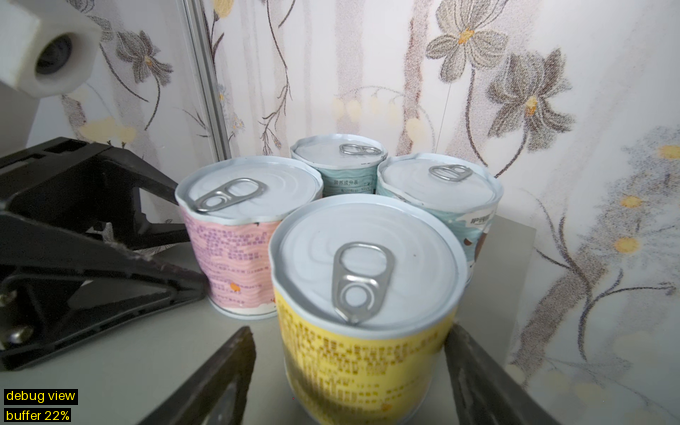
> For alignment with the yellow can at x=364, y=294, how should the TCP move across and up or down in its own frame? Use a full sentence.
For the TCP to aim directly at the yellow can at x=364, y=294, the required in-plane correction is 0.006 m to the right and 0.029 m up.
